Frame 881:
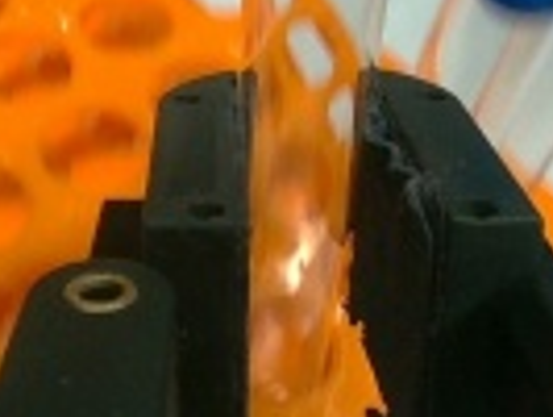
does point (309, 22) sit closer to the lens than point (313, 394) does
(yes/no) yes
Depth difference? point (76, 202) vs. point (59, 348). 3.0 inches behind.
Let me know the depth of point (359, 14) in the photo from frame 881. I'd say 2.9 inches.
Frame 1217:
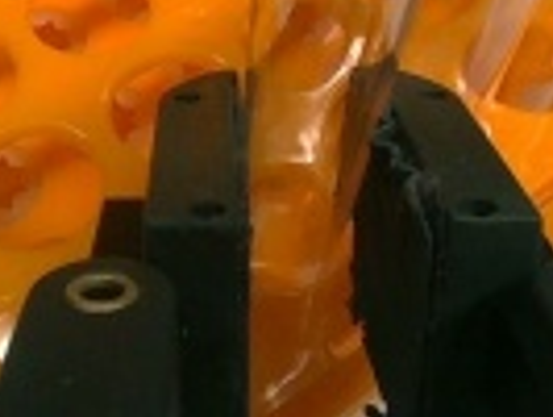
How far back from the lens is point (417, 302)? About 3.1 inches from the camera.
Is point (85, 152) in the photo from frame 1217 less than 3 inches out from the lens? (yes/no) no
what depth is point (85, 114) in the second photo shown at Close to 4.8 inches.
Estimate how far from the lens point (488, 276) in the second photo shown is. Estimated at 3.0 inches.
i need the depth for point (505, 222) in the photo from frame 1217 It's roughly 3.0 inches from the lens.
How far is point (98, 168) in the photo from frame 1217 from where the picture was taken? The camera is 4.7 inches from point (98, 168) in the photo from frame 1217.
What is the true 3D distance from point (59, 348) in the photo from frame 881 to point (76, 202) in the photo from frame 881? My estimate is 3.1 inches.
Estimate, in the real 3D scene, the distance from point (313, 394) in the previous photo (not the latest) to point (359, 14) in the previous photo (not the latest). 2.1 inches
